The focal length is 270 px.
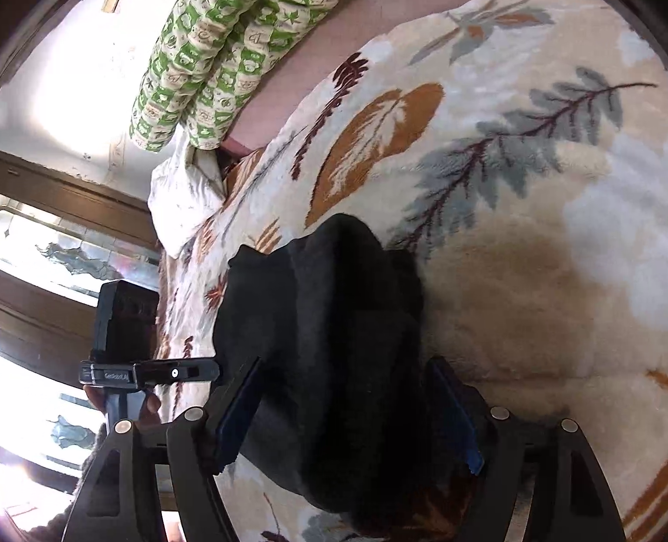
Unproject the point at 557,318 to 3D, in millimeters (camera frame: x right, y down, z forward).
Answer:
(83, 16, 73)

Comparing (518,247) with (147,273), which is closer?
(518,247)

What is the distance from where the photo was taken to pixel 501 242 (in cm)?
10.2

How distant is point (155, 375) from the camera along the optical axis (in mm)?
170

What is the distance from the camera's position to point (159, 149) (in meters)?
0.414

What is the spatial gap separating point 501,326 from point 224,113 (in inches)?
19.24

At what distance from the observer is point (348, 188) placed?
0.206 meters

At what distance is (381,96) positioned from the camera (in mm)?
220

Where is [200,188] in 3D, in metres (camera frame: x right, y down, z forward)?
(-0.293, -0.186, 0.520)

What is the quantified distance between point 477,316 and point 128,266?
1.425m

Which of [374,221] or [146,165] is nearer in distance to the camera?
[374,221]

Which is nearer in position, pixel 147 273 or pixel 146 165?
pixel 146 165

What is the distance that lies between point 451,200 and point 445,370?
0.088 m

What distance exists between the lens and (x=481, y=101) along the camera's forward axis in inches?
4.98

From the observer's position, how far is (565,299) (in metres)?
0.072

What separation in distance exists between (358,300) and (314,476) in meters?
0.075

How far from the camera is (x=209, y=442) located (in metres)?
0.062

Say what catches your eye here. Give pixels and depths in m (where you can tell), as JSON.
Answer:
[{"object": "green patterned bolster", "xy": [214, 64]}, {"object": "white cloth", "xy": [184, 195], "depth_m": 0.535}]
